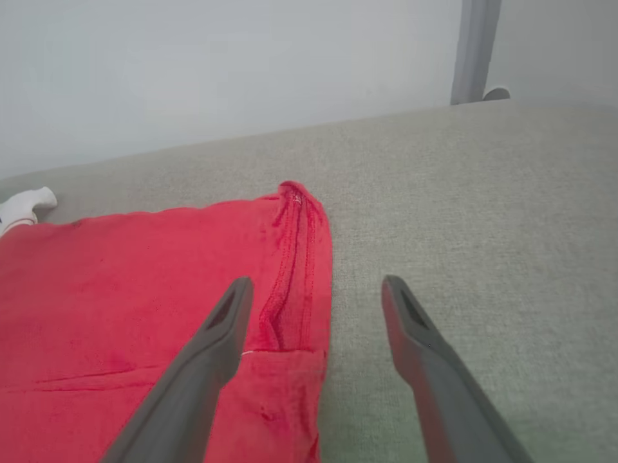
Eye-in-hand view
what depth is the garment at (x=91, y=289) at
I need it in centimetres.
approx. 22.8 cm
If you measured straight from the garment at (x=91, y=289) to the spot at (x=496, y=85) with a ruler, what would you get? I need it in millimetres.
approx. 585 mm
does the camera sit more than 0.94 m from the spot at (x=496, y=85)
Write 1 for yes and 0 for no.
0
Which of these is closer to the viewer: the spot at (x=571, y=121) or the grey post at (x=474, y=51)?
the spot at (x=571, y=121)
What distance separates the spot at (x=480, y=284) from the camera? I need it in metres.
approx. 0.190 m
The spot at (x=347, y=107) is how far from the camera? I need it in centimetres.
approx. 50.1 cm
